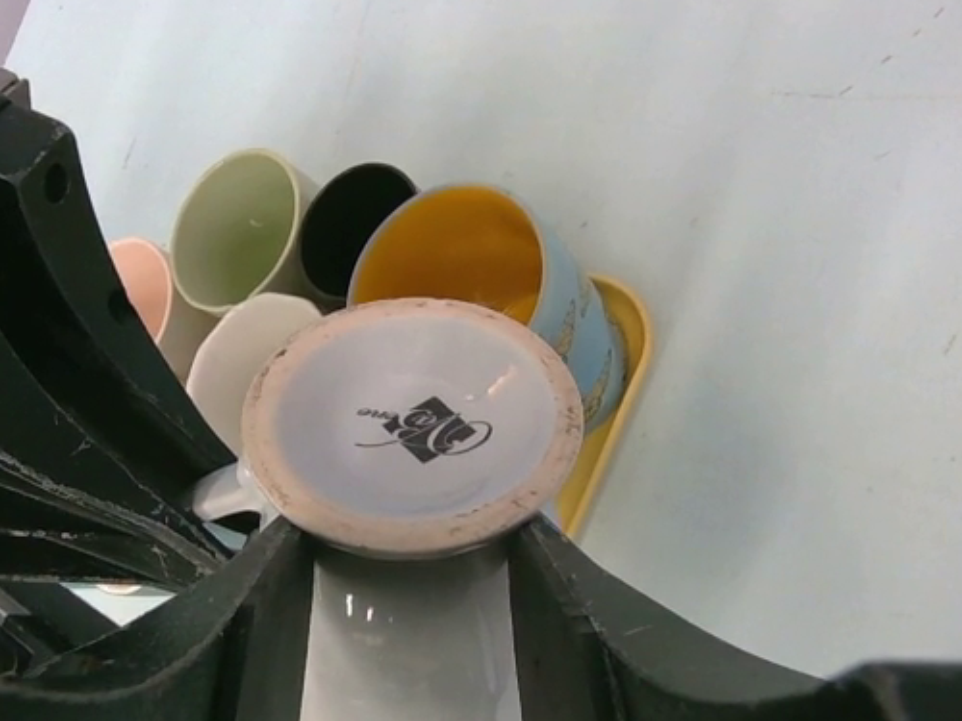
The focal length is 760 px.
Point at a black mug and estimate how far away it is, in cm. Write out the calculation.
Position in the image: (362, 195)
Endpoints: (308, 283), (386, 164)
Size in the image = sqrt((386 - 308)^2 + (283 - 164)^2) = 142 px
Real size: about 6.5 cm
Distance from the camera = focal length * real size / size in the image = 760 * 6.5 / 142 = 34.8 cm
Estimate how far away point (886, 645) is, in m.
0.283
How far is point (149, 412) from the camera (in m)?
0.183
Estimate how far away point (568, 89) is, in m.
0.406
